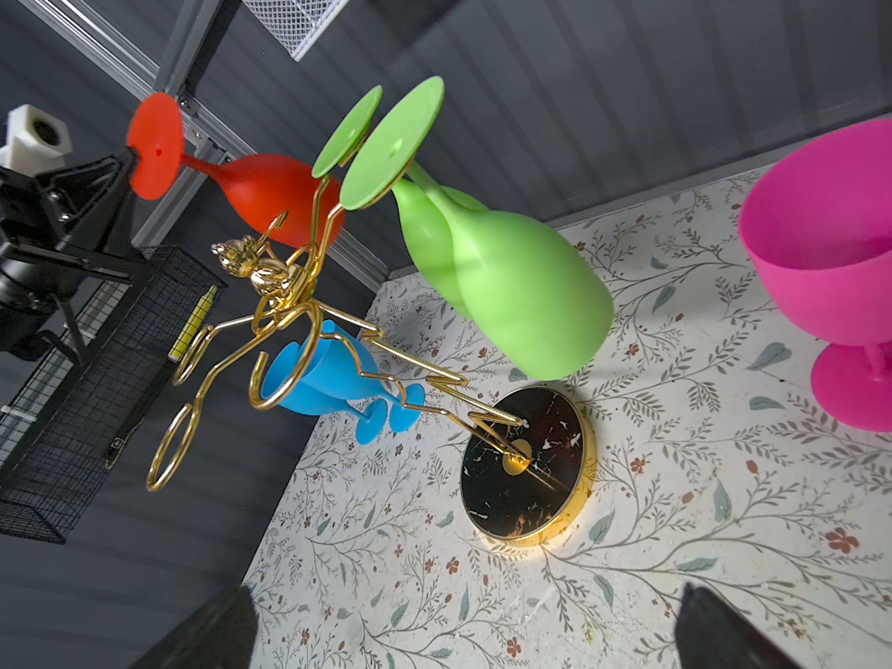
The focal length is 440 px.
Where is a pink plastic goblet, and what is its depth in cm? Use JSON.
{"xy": [858, 215], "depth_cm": 24.0}
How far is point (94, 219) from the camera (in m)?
0.344
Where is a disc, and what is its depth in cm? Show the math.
Position in the image: (521, 506)
Opposite edges: (484, 533), (574, 406)
Apparent span = sqrt((574 - 484)**2 + (533 - 406)**2) = 156 px
Physical span ~ 14.6 cm
Depth = focal length * physical span / apparent span = 440 * 14.6 / 156 = 41.2 cm
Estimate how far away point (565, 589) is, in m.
0.369
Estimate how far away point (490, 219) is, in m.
0.249
